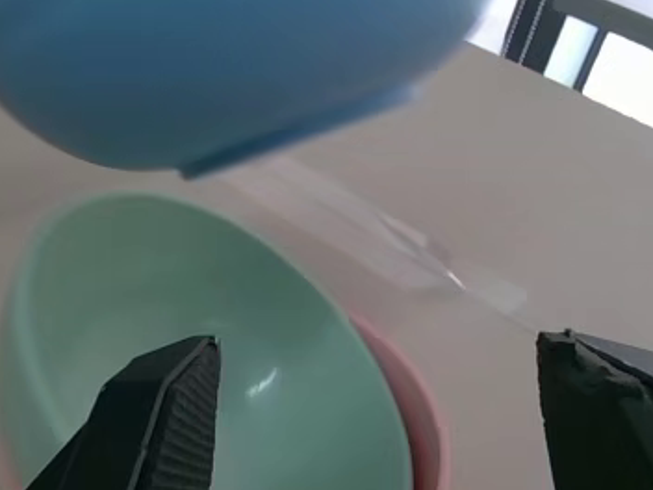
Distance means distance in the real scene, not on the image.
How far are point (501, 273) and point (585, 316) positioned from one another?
1.97 inches

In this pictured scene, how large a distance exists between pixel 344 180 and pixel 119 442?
0.393 meters

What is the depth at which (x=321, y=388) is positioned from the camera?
0.821 feet

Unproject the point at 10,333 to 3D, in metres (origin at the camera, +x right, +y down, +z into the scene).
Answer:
(-0.077, 0.021, 0.175)

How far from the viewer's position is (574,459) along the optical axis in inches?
3.36

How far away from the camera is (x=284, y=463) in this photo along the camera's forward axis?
0.772 ft

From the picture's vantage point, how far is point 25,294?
18.3cm

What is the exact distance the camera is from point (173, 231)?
24.7 centimetres

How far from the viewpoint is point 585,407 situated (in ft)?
0.269

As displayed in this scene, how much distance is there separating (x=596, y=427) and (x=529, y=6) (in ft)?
3.128

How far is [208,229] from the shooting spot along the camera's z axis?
254 mm

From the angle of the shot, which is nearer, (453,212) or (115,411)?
(115,411)

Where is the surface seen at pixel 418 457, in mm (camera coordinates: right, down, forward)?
(31, 71, 242)

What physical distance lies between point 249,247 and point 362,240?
0.155 meters

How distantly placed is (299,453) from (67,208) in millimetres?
106

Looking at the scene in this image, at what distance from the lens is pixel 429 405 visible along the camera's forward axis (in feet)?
0.837

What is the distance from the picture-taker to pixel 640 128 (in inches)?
28.05

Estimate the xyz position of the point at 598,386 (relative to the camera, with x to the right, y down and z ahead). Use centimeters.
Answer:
(2.9, 1.5, 7.9)

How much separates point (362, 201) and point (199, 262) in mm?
202
